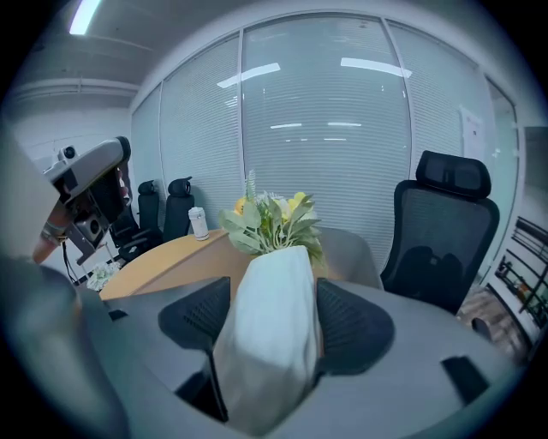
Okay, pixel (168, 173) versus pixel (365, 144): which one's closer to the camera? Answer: pixel (365, 144)
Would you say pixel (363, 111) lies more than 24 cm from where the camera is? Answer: yes
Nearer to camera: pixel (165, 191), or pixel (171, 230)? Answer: pixel (171, 230)
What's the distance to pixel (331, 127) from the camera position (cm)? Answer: 61.2
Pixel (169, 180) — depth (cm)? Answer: 112.7
